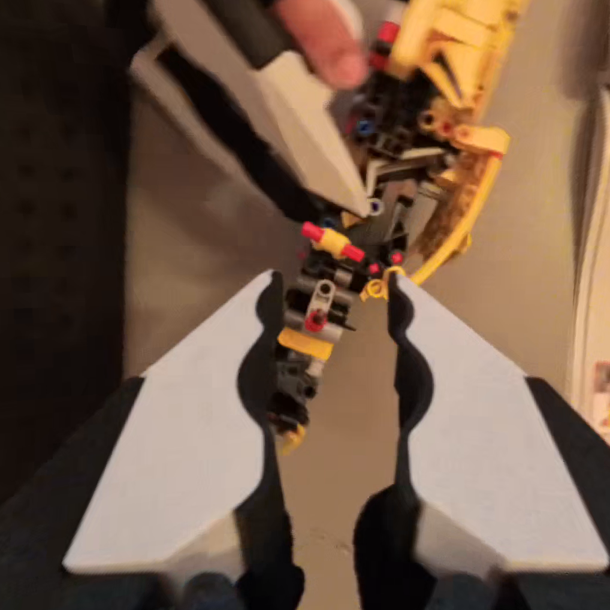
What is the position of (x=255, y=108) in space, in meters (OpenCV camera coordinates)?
(-0.015, -0.065, 0.168)

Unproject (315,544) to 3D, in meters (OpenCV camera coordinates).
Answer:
(0.009, 0.165, 0.322)

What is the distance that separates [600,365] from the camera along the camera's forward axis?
29.7 centimetres

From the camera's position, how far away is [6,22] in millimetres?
291

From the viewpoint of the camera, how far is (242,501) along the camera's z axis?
70 millimetres

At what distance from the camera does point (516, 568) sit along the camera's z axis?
58 millimetres

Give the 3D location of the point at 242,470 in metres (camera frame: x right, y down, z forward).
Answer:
(-0.009, 0.026, 0.075)

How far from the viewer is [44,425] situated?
31.1 centimetres

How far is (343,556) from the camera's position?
32.0 centimetres

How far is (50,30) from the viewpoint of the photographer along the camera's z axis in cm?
29.0

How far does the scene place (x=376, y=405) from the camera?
0.312 meters

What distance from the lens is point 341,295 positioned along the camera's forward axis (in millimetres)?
196
